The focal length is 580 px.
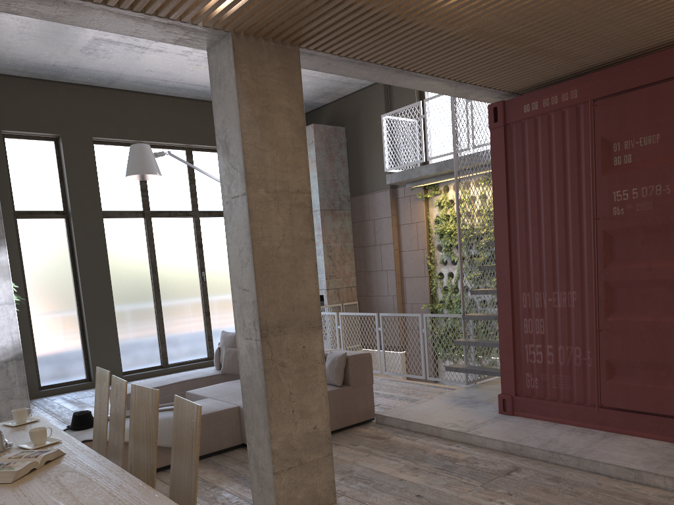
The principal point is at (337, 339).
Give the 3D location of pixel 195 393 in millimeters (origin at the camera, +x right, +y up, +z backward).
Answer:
(-1630, -623, -6633)

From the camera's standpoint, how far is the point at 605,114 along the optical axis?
4.77 m

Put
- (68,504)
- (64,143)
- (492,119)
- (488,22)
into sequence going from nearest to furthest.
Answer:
(68,504), (488,22), (492,119), (64,143)

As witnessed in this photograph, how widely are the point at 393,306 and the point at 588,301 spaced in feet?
20.4

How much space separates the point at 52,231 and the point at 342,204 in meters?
5.37

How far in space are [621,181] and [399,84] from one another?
2.01 m

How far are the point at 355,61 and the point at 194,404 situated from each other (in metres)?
3.00

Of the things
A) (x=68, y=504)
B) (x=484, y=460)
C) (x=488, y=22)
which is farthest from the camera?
(x=484, y=460)

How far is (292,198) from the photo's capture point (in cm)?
396

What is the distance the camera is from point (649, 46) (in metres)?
4.48

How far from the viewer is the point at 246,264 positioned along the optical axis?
3.86 meters

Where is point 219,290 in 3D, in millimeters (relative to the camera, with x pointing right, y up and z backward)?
(-2379, 995, -11688)

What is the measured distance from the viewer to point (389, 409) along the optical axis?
6.53m

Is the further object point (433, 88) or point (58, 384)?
point (58, 384)

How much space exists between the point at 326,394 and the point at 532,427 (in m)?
2.33

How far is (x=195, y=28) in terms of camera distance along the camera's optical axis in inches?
138

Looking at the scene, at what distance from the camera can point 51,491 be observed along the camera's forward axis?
2.52 m

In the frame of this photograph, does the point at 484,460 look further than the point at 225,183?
Yes

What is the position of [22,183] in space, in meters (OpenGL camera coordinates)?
(-5.10, 2.53, -9.37)

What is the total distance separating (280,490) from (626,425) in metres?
3.10

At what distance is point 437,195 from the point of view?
1038cm

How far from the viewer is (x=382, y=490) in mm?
4491

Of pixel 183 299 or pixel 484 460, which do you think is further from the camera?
pixel 183 299
